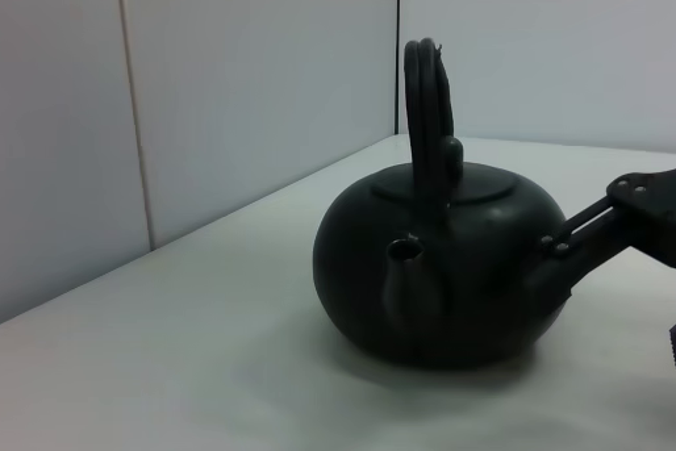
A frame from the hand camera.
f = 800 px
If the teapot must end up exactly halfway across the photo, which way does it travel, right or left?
Left
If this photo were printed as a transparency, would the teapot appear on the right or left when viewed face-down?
Left
